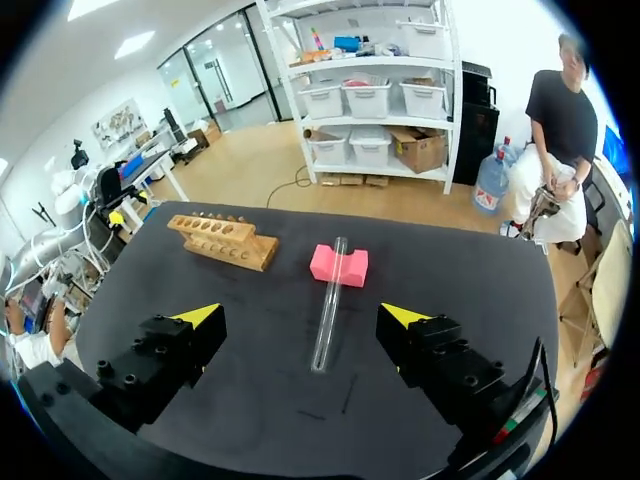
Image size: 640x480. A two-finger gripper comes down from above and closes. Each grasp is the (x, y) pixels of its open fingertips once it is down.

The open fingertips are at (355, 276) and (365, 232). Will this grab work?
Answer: No

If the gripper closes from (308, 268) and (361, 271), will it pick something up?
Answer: No

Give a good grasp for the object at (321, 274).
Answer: [[341, 288], [353, 242]]

